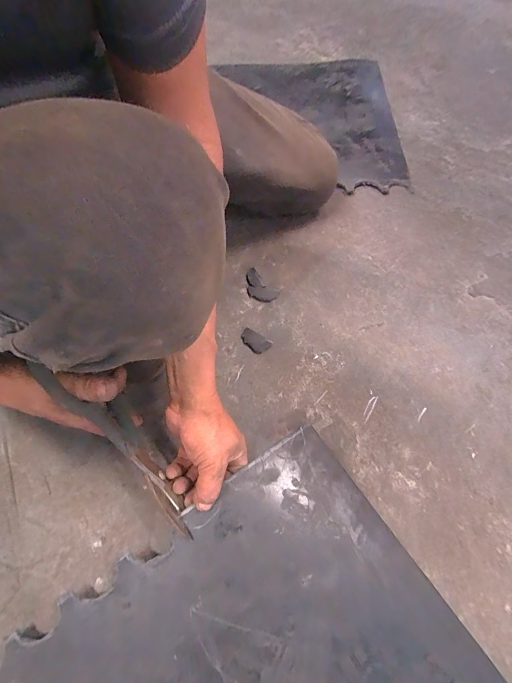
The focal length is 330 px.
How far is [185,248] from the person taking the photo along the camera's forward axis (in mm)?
151

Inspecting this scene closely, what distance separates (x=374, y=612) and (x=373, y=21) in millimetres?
1358

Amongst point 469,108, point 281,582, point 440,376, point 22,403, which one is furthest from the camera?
point 469,108

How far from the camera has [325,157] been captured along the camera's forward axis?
535mm

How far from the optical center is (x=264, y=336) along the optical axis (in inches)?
20.15

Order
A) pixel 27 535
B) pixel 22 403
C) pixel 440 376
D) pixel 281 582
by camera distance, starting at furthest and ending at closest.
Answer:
pixel 440 376 → pixel 27 535 → pixel 281 582 → pixel 22 403

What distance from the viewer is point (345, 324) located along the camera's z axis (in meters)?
0.519

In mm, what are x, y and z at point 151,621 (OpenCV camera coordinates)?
(-106, 284, 334)

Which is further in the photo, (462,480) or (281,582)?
(462,480)

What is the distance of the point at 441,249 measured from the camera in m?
0.579

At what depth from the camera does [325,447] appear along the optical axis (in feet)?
1.417

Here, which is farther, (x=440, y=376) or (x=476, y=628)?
(x=440, y=376)

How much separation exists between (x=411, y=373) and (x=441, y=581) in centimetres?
25.2

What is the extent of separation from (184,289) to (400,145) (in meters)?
0.759

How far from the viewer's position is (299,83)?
32.44 inches

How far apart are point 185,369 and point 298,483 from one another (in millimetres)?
199

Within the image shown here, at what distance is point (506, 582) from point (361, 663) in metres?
0.188

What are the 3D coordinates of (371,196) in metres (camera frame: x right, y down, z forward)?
(0.227, -0.284, 0.645)

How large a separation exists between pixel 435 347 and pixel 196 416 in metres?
0.375

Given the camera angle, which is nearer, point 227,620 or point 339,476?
point 227,620

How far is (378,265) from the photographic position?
569 millimetres

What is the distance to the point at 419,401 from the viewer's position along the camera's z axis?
46.1 cm

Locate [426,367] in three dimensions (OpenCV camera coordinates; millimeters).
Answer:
(252, 39, 486)
